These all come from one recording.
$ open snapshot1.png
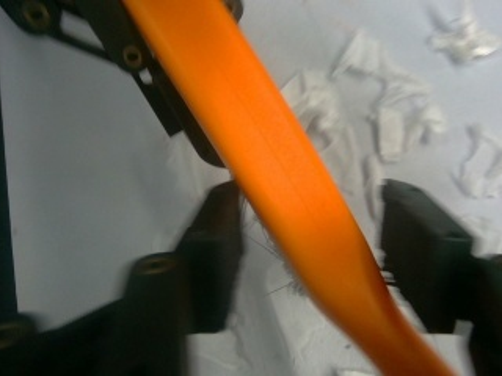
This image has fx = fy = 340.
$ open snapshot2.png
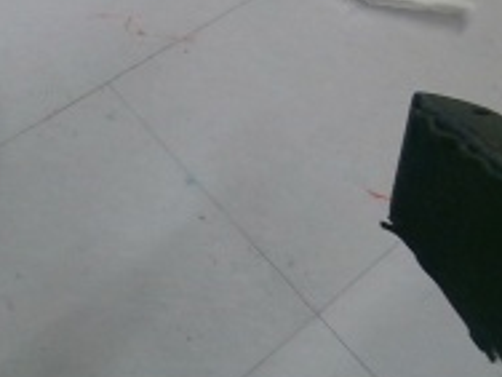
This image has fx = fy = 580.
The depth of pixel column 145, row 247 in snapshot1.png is 18.6 cm.
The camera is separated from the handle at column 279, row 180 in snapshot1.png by 7.9 cm.
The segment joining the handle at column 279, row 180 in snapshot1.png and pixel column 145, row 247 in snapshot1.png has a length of 12.8 cm.
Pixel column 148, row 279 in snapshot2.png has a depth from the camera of 15.2 cm.
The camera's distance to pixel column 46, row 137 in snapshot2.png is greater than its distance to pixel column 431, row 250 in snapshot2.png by 6.0 cm.
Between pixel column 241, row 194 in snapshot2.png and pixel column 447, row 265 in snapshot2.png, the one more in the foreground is pixel column 447, row 265 in snapshot2.png.
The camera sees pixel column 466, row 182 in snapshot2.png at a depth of 9.5 cm.
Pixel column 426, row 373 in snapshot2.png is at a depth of 15.5 cm.
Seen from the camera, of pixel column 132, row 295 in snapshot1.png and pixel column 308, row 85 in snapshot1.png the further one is pixel column 308, row 85 in snapshot1.png.
